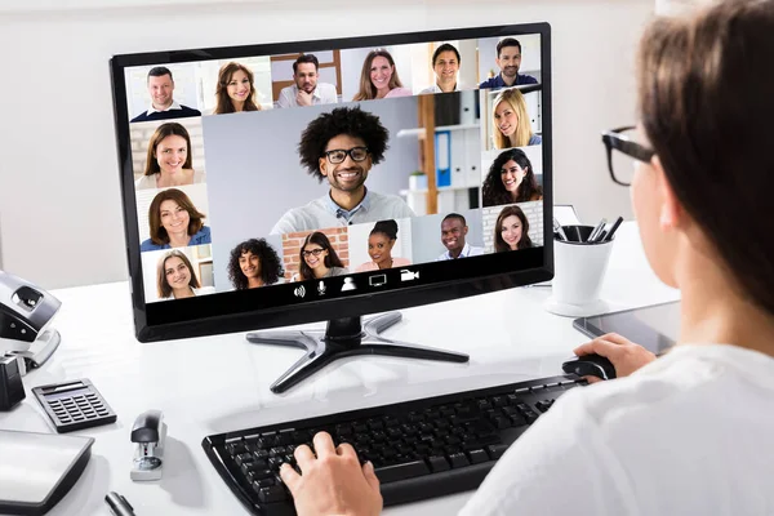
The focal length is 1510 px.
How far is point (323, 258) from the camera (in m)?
1.641
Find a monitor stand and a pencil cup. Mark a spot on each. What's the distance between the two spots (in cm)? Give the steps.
Monitor stand: at (345, 346), depth ≈ 171.5 cm
Pencil cup: at (578, 274), depth ≈ 182.3 cm
Difference in the image plane ≈ 29.0 cm
Depth difference = 182.3 - 171.5 = 10.8 cm
Distance = √(difference in the image plane² + depth difference²) = √(29.0² + 10.8²) = 30.9 cm
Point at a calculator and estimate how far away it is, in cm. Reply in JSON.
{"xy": [74, 405], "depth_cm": 158.6}
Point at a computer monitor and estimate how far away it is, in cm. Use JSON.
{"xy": [332, 182], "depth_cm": 161.4}
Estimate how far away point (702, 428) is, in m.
1.108
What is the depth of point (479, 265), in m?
1.712
